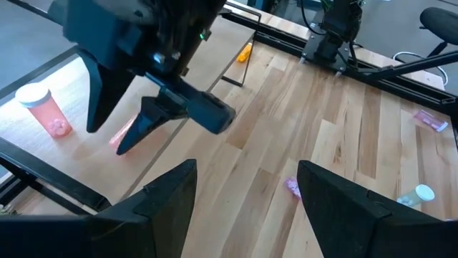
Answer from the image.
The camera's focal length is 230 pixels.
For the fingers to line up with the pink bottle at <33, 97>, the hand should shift 20 centimeters to the left.
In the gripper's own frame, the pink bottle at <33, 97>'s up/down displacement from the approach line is 1 centimeter up.
